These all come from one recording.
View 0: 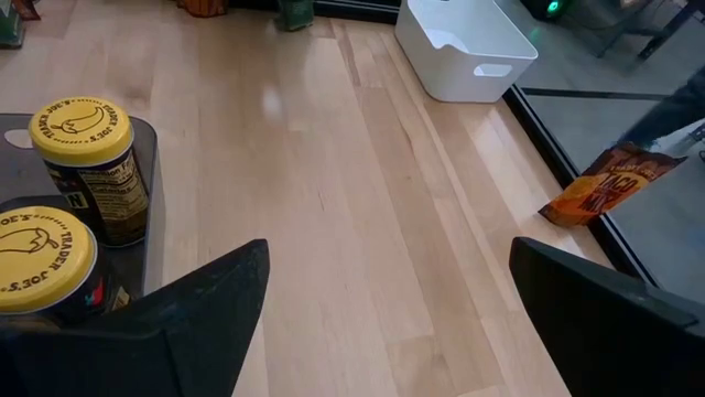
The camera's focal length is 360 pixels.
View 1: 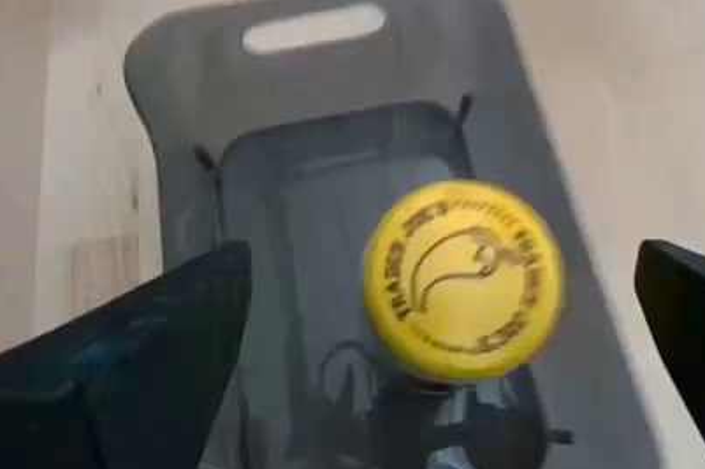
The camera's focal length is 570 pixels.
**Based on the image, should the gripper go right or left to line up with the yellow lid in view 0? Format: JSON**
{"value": "left"}

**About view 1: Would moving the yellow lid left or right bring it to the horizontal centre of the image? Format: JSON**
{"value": "left"}

